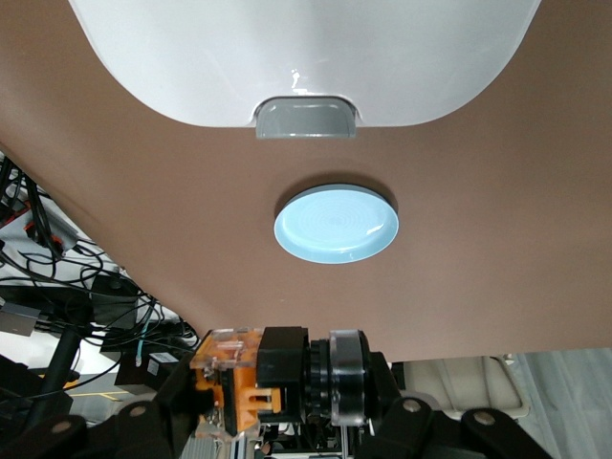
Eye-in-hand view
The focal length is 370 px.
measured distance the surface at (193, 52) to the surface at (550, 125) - 41.4 centimetres
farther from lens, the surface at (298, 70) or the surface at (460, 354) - The surface at (460, 354)
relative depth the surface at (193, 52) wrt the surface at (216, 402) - 7.0 centimetres
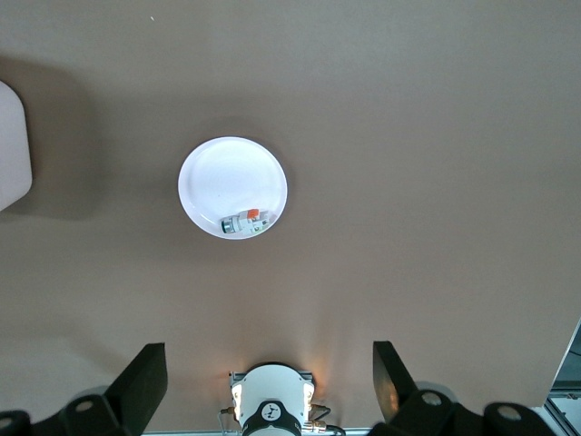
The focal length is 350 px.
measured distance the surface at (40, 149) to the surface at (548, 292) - 99.6 centimetres
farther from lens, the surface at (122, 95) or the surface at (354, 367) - The surface at (354, 367)
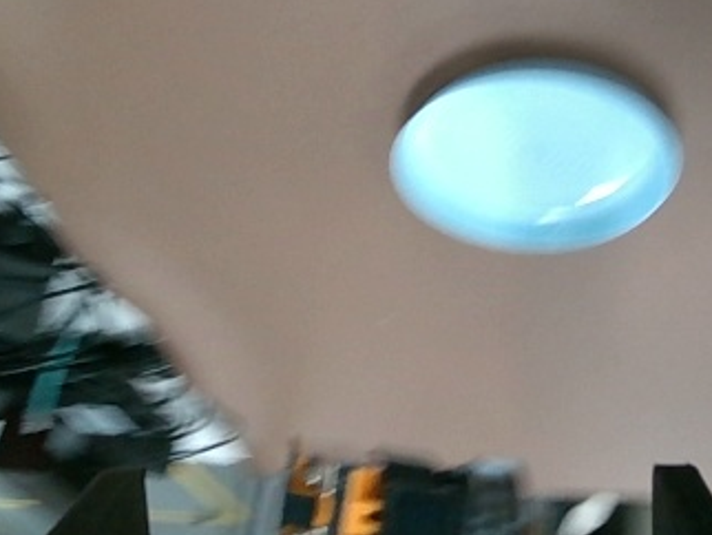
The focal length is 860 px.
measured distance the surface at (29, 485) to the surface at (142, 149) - 55.6 centimetres
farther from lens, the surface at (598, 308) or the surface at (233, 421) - The surface at (233, 421)
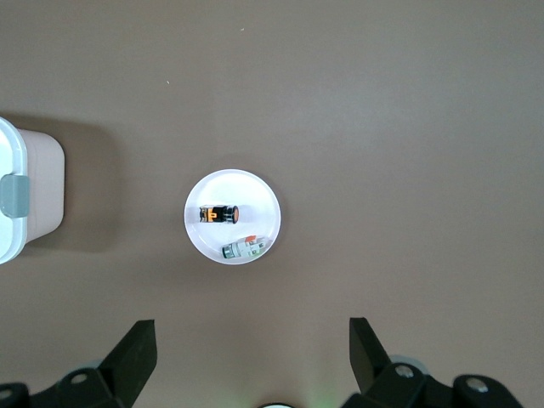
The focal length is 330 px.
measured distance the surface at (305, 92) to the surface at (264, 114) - 8.5 centimetres
